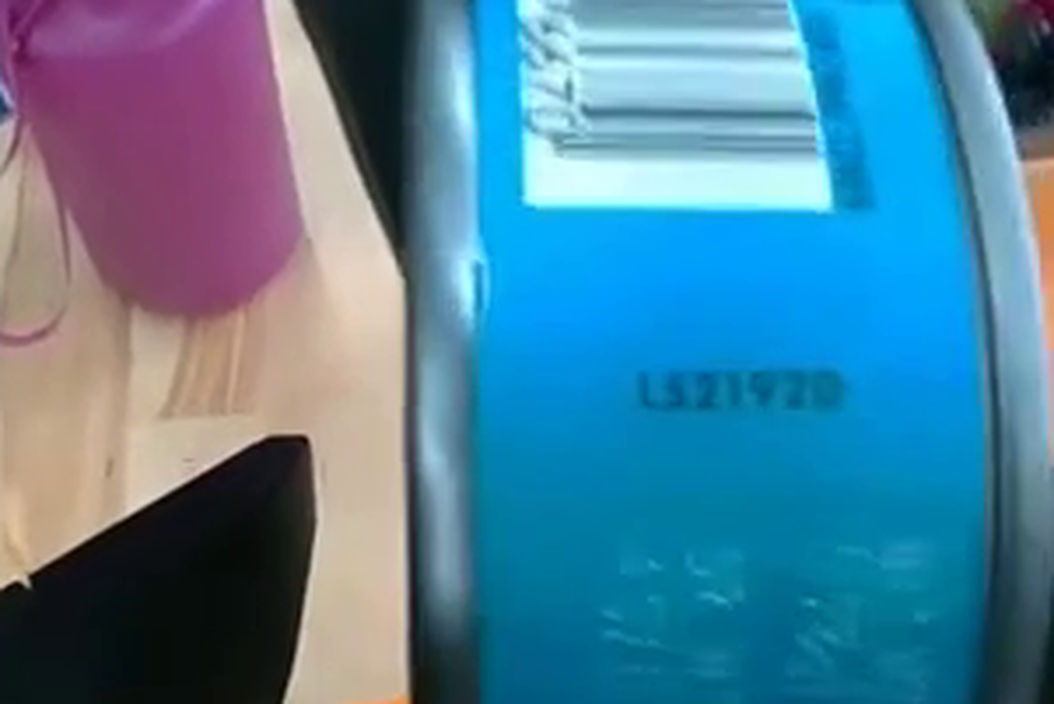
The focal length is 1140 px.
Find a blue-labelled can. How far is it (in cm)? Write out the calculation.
Pixel: (733, 485)
Opposite edges: (410, 425), (1047, 415)
Apparent size = sqrt((1047 - 410)**2 + (425 - 415)**2) = 637 px
True size ~ 3.3 cm
Depth = focal length * true size / apparent size = 1140 * 3.3 / 637 = 5.9 cm
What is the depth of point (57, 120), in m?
0.288
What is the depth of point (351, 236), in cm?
40.2
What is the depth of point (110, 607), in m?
0.070
